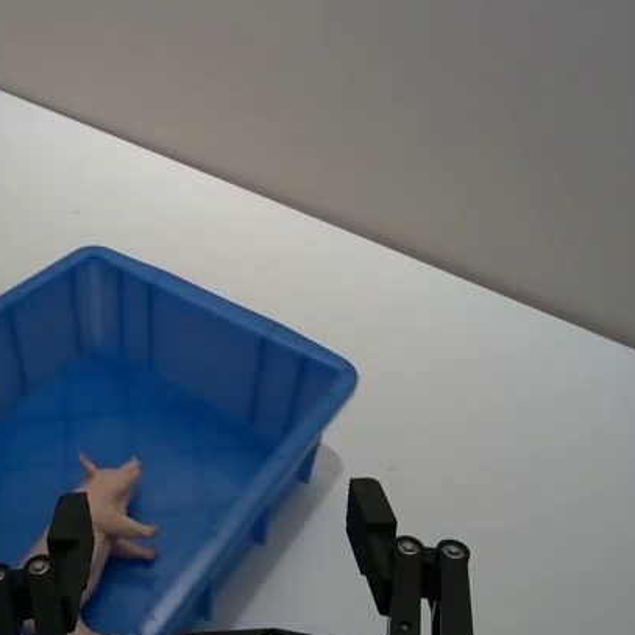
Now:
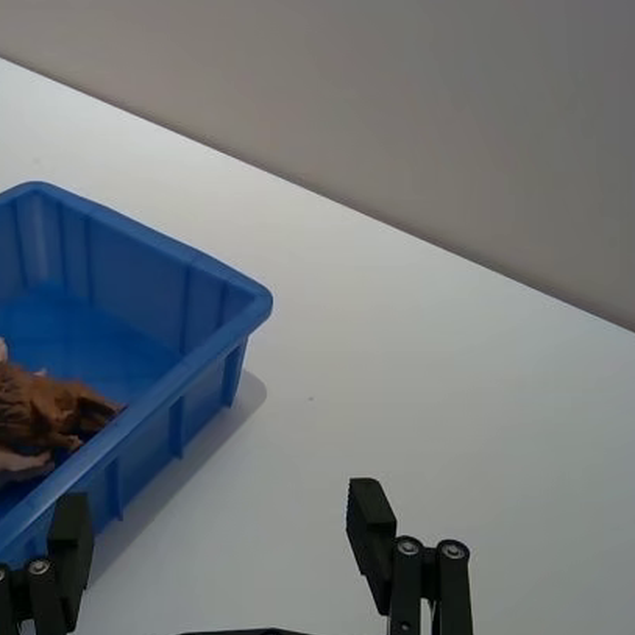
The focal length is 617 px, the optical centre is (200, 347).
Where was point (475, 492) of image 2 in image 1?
[576, 573]
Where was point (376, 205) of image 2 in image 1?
[429, 251]
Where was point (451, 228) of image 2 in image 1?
[510, 276]
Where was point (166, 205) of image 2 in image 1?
[213, 257]
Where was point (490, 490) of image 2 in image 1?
[592, 570]
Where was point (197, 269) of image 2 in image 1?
[273, 341]
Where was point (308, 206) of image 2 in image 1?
[358, 255]
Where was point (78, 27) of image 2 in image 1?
[112, 74]
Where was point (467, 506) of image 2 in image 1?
[570, 590]
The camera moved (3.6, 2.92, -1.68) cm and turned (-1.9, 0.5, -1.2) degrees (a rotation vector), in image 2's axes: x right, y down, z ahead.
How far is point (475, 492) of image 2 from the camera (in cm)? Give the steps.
Same point in image 1: (576, 573)
Lens distortion: small
Without the rotation = (576, 573) rotated by (1.9, -0.5, 1.2) degrees = (560, 557)
Disparity in x = 560 - 475 = 85 px
Pixels from centre = 560 - 200 = 360 px
Depth = (focal length × move right - pixels from centre × move ahead) / disparity = (617 × 3.6 - 360 × (-1.68)) / 85 = (2221.2 - (-604.8)) / 85 = 2826 / 85 = 33.2 cm
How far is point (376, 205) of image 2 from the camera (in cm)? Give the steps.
Same point in image 1: (429, 251)
Lens distortion: small
Without the rotation = (429, 251) rotated by (1.9, -0.5, 1.2) degrees = (426, 235)
Disparity in x = 426 - 376 = 50 px
Pixels from centre = 426 - 200 = 226 px
Depth = (focal length × move right - pixels from centre × move ahead) / disparity = (617 × 3.6 - 226 × (-1.68)) / 50 = (2221.2 - (-379.68)) / 50 = 2600.88 / 50 = 52.0 cm
